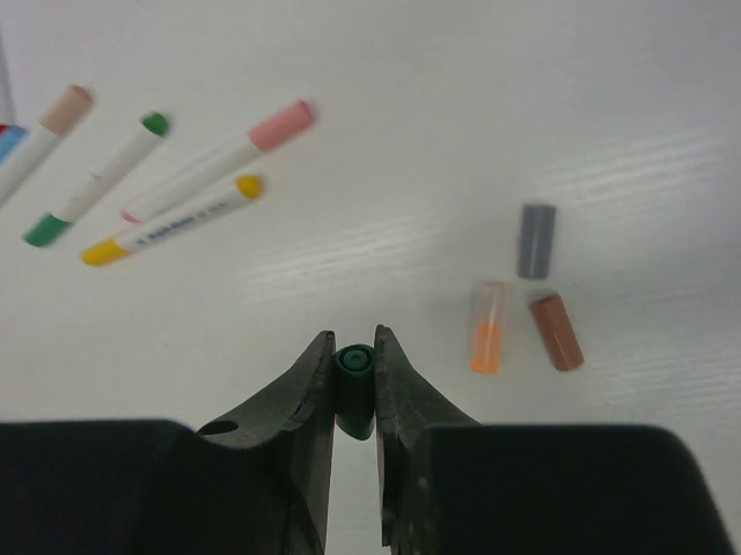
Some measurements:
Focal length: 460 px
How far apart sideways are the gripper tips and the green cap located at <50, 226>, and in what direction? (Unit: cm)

left 19 cm

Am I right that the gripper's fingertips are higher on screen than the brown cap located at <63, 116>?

no

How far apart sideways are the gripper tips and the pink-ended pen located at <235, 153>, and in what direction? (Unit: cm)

left 6 cm

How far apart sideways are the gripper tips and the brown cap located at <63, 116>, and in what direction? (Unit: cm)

left 17 cm

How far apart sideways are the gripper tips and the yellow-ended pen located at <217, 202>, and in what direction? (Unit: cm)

left 7 cm

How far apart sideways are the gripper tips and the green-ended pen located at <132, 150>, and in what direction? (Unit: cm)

left 13 cm

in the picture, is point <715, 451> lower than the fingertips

yes

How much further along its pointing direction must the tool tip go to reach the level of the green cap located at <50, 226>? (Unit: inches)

5 in

